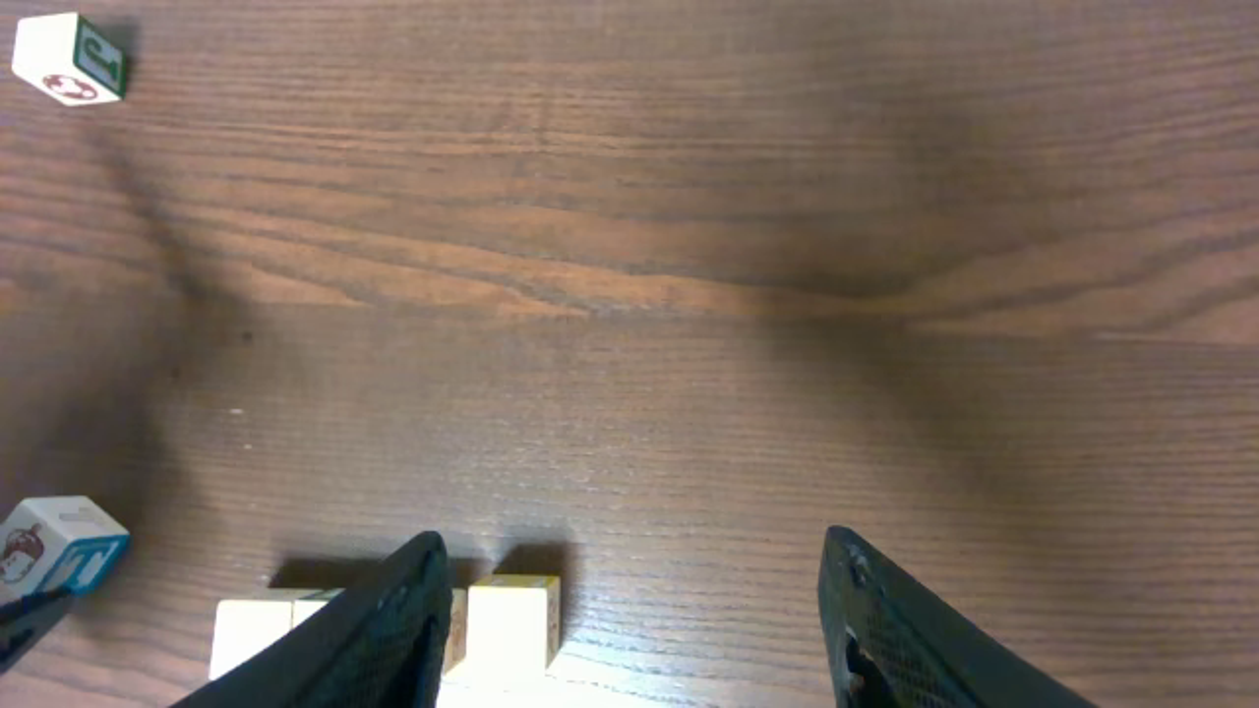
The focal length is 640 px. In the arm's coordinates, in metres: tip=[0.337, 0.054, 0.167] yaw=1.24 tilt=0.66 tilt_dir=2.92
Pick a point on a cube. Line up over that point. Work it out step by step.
Cube: pixel (63, 537)
Where the gripper would land: (660, 531)
Offset right in the picture ≈ -0.241 m
Offset up in the picture ≈ -0.004 m
Picture right, in the arm's axes = (cos(yaw), sin(yaw)) = (cos(1.24), sin(1.24)) = (0.325, 0.946)
Picture up, in the arm's axes = (-sin(yaw), cos(yaw)) = (-0.946, 0.325)
Move = offset right * picture right + offset up * picture up = -0.241 * (0.325, 0.946) + (-0.004) * (-0.946, 0.325) = (-0.075, -0.229) m
Target = tip + move = (0.337, 0.054) + (-0.075, -0.229) = (0.262, -0.175) m
Length of the move = sqrt((-0.075)^2 + (-0.229)^2) = 0.241 m
Lined up already (within 0.02 m)? 0.241 >= 0.02, so no
